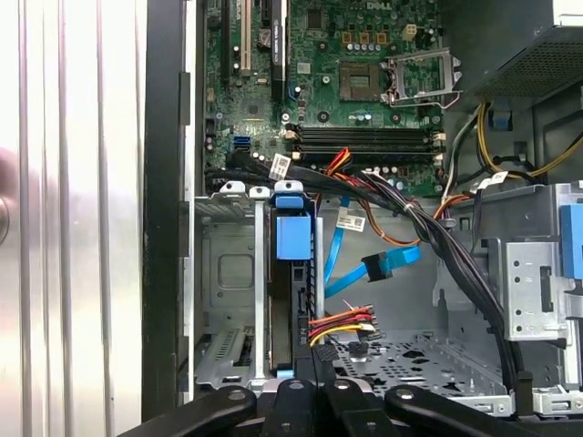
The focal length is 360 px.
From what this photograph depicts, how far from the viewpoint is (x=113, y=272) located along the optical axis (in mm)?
368

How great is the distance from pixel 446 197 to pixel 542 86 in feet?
0.424

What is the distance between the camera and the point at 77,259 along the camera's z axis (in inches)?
14.46

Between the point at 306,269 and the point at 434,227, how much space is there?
0.132 meters

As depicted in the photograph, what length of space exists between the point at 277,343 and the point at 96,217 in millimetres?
256

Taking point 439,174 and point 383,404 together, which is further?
point 439,174

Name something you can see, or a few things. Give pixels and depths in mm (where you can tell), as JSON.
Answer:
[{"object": "silver perforated sheet-metal drive cage", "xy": [528, 296], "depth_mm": 222}, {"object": "flat blue data cable", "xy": [373, 269]}]

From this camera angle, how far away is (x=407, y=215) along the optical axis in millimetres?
310

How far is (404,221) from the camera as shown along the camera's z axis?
0.382 metres

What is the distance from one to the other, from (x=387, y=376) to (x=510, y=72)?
27.1 cm

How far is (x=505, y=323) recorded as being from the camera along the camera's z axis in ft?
0.740

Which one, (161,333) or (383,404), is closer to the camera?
(383,404)

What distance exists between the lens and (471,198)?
334 mm

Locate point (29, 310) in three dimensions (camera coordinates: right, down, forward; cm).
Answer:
(-26.3, 9.0, 36.2)

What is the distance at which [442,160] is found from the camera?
0.373 meters

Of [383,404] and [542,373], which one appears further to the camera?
[542,373]

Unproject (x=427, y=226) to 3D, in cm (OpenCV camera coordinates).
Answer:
(11.5, 0.3, 29.9)

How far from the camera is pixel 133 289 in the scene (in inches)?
14.48
